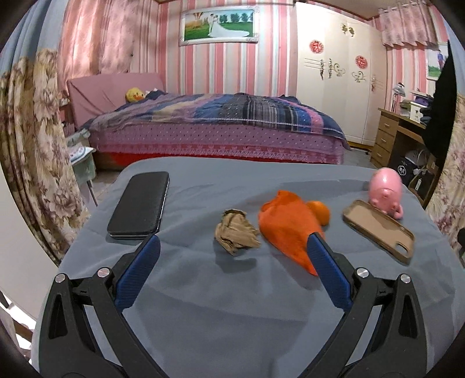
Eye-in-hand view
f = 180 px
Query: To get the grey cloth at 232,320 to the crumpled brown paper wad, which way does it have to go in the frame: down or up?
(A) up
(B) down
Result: A
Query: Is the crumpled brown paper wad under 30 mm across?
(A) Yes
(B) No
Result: B
